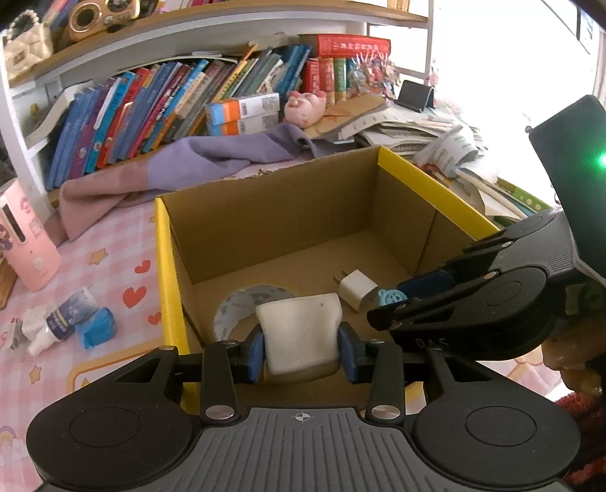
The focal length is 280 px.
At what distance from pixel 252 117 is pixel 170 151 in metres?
0.183

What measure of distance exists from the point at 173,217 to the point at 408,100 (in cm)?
56.9

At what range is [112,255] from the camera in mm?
342

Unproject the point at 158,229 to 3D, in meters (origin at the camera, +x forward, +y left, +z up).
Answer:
(0.187, 0.107, 0.024)

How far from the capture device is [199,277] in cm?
29.4

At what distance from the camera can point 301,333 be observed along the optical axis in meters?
0.138

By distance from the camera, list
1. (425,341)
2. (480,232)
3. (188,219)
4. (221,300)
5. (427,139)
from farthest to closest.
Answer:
(427,139) > (221,300) > (188,219) > (480,232) > (425,341)

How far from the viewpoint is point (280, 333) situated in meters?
0.137

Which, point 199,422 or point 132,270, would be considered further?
point 132,270

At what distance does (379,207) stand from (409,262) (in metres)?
0.074

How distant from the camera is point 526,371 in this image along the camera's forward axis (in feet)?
0.687

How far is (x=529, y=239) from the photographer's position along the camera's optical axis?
0.126 m

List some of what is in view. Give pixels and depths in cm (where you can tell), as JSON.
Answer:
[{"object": "small bottle", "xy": [63, 322]}, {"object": "white foam block", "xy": [301, 333], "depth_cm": 13.8}]

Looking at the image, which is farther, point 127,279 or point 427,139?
point 427,139

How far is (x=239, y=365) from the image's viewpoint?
9.4 cm

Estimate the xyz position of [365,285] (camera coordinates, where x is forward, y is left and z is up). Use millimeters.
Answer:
(266, -58, -23)

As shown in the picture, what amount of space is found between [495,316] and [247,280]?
0.257 meters

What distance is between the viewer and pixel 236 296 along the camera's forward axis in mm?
241
